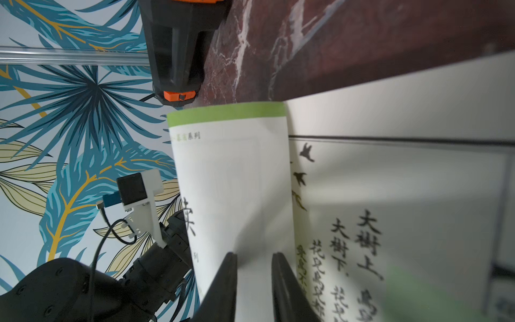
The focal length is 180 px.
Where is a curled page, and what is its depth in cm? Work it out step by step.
Position in the image: (231, 181)
Endpoints: (184, 218), (291, 209)
Size in the image = √((291 - 184)² + (218 - 209)²) = 107 px
Physical size ≈ 6.3 cm
Depth = focal length · physical size / size in the image = 180 · 6.3 / 107 = 10.6 cm
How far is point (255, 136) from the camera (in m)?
0.096
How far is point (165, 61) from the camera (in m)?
0.274
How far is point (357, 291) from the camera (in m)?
0.087
